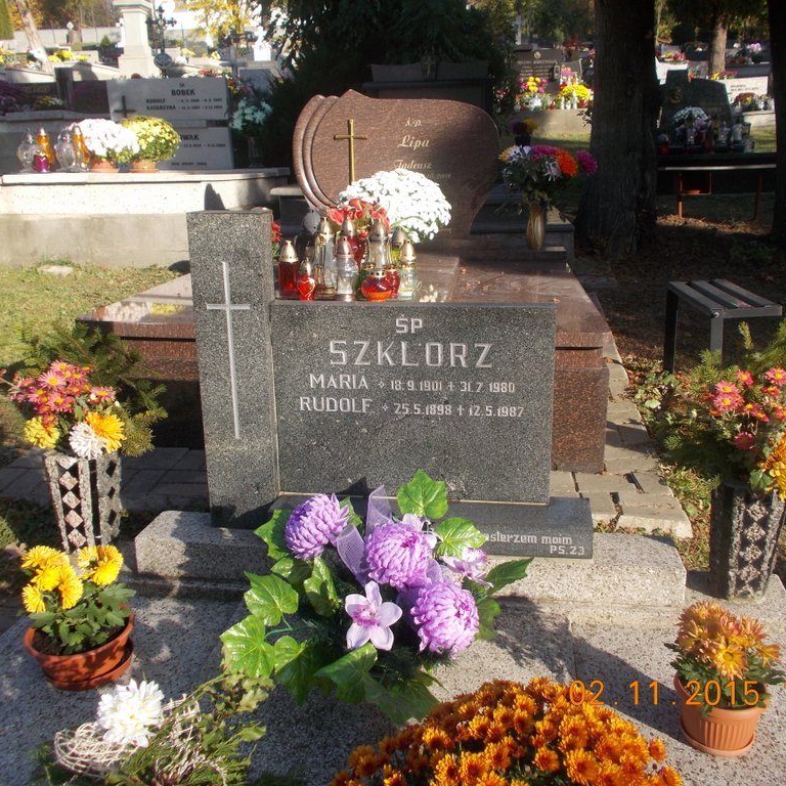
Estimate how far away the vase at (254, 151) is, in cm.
635.0
